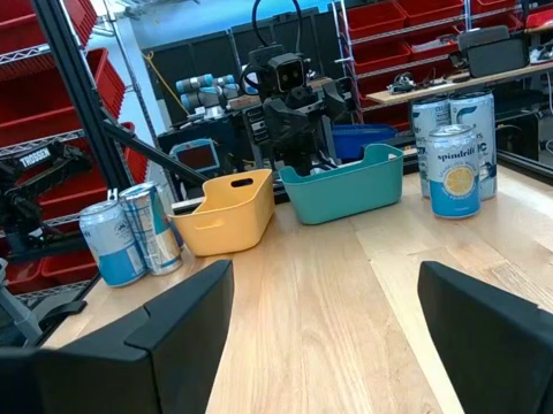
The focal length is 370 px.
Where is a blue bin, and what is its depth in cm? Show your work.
Position in the image: (333, 194)
Endpoints: (291, 198), (402, 169)
Apparent size = √((402 − 291)² + (198 − 169)²) = 115 px
Physical size ≈ 18.5 cm
Depth = focal length × physical size ÷ apparent size = 370 × 18.5 ÷ 115 = 59.5 cm
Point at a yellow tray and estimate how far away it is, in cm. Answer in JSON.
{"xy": [224, 229], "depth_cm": 56.4}
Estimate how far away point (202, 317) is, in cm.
7.8
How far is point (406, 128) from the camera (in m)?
3.467
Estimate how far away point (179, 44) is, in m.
3.931
